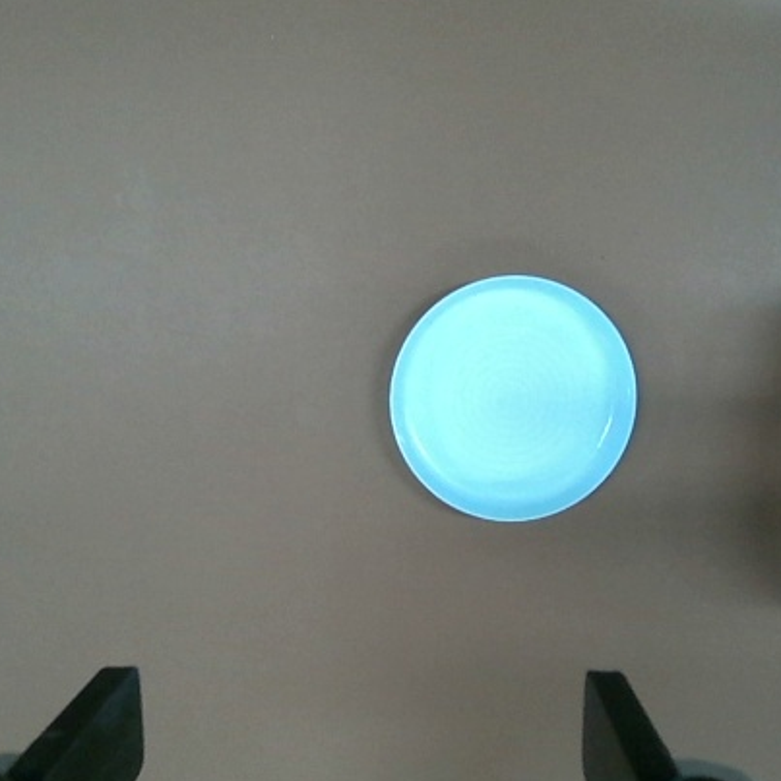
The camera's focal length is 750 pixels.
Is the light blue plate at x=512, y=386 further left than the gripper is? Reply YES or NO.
NO.

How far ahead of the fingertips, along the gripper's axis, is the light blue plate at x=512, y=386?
16.6 inches.

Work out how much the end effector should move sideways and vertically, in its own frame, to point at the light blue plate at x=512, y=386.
3.5 inches right, 2.3 inches up.

